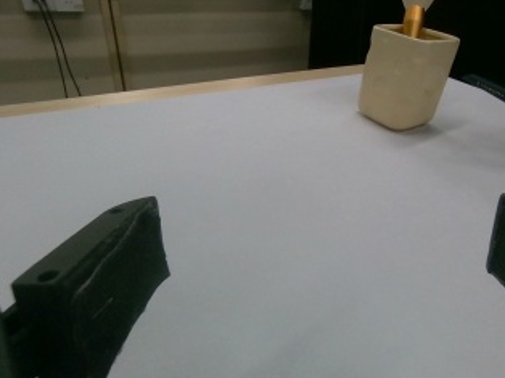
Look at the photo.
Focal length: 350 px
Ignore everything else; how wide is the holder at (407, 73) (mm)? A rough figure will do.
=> Best guess: 95 mm.
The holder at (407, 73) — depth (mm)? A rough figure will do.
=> It's roughly 388 mm from the lens.
